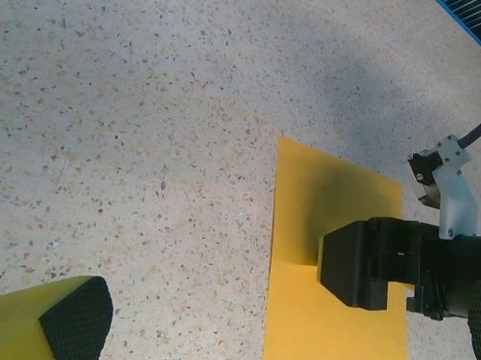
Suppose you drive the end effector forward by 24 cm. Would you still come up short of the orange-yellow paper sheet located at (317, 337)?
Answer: no
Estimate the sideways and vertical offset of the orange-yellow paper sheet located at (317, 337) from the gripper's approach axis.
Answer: 2 cm to the right / 20 cm down
